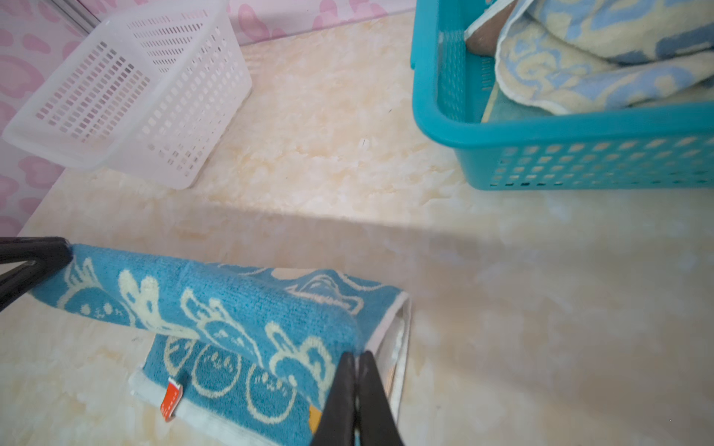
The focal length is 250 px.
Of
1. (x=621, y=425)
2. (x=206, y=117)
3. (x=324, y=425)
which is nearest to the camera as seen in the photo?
(x=324, y=425)

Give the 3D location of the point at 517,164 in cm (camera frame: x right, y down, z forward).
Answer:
(10.5, -3.5, 16.2)

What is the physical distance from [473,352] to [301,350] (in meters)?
0.13

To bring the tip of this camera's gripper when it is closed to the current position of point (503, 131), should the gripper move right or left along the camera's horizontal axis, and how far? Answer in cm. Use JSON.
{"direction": "right", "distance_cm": 7.1}

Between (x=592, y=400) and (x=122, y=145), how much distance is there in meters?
0.41

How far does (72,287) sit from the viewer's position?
0.618 feet

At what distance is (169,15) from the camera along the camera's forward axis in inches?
14.78

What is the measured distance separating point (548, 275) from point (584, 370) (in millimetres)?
56

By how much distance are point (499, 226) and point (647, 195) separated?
3.88 inches

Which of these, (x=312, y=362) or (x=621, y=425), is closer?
(x=312, y=362)

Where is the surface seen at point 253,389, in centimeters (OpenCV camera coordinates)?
(-8.5, 13.0, 20.8)

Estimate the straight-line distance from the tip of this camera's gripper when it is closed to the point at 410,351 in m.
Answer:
0.11

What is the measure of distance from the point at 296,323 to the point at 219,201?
26.0cm

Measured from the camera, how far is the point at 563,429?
0.15m

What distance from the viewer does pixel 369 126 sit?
28.9cm

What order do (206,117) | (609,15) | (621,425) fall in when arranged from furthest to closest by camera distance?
(206,117) → (609,15) → (621,425)

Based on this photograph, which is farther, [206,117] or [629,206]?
[206,117]

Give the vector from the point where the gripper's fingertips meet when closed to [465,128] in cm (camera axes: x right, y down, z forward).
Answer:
(5.6, -9.5, 3.1)

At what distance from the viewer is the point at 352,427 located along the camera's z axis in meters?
0.06

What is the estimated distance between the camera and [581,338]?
161 mm

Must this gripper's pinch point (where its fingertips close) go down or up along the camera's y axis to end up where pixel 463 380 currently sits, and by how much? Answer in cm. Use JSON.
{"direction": "down", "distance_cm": 5.1}

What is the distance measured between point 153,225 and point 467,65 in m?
0.44

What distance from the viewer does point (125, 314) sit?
7.09 inches

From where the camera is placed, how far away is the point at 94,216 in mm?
403

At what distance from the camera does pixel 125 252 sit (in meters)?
0.17

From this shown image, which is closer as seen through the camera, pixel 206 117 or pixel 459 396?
pixel 459 396

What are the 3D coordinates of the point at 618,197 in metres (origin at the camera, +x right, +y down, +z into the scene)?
(0.195, -0.018, 0.185)
